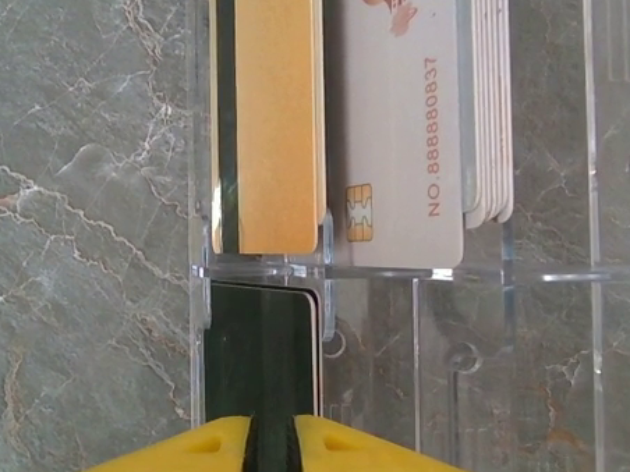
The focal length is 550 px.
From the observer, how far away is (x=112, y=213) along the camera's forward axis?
0.15 meters

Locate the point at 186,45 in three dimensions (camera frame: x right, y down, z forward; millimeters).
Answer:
(-37, -55, 155)

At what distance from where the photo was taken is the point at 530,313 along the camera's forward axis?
0.17 m

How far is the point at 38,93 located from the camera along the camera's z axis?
148 millimetres

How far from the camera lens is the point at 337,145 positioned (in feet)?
0.38

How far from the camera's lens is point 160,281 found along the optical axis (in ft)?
0.50

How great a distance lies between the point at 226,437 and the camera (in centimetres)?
8.0

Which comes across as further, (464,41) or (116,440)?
(116,440)

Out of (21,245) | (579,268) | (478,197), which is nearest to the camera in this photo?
(478,197)

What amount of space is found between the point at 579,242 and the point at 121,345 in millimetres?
139

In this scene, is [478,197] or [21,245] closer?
[478,197]

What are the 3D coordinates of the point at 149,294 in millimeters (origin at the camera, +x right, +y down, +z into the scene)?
(-47, 17, 152)

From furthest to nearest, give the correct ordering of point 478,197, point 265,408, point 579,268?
point 579,268, point 265,408, point 478,197

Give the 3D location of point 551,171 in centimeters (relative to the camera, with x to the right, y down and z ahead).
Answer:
(7.1, -1.9, 16.9)

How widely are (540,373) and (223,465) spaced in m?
0.13

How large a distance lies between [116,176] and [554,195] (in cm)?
13.0

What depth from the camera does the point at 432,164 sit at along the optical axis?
92mm

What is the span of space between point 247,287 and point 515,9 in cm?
12.0

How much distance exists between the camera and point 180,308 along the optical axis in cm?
15.3

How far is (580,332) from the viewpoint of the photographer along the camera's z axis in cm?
17.0

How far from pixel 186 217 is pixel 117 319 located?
35 millimetres

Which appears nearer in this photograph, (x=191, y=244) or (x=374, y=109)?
(x=374, y=109)

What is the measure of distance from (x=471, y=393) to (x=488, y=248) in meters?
0.04
